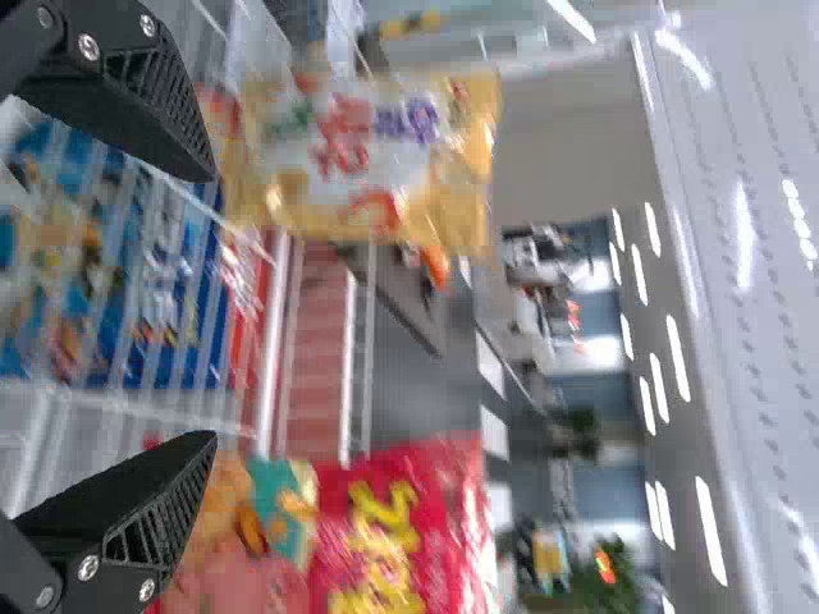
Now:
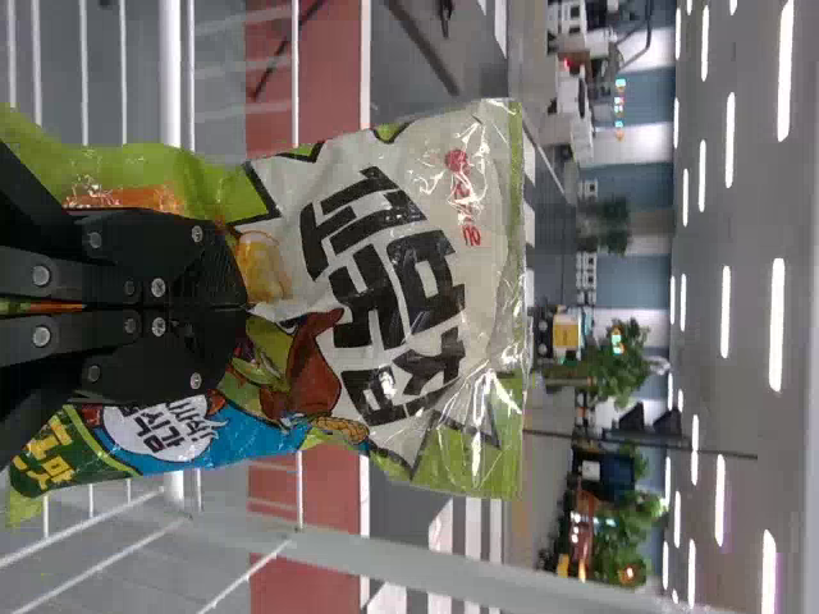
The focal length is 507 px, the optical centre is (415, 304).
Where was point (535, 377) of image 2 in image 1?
[521, 608]
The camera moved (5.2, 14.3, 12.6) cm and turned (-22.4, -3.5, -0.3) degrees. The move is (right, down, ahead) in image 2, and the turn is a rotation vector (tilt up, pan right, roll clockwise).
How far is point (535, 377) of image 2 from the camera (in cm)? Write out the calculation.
In image 1: (521, 608)
Lens distortion: small
Without the rotation = (521, 608) rotated by (22.4, 3.5, 0.3) degrees = (537, 383)
Shift in y = 383 - 377 = 6 px, too small to triangulate
Depth ~ 633.9 cm
